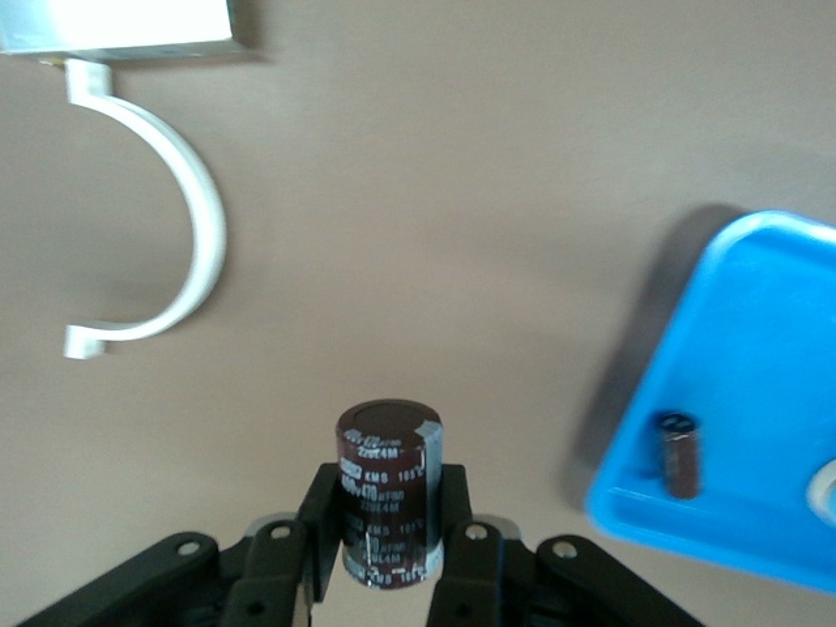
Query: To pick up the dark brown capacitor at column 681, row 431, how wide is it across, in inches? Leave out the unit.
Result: 1.0
